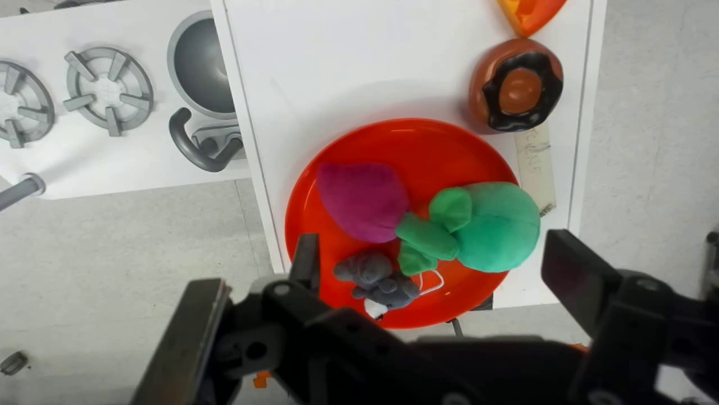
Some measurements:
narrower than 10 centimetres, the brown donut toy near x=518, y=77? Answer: yes
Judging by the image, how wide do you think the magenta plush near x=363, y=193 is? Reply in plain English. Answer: A gripper closing on the magenta plush near x=363, y=193 needs an opening of about 6.2 centimetres.
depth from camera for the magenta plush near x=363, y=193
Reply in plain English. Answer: The camera is separated from the magenta plush near x=363, y=193 by 28.5 centimetres.
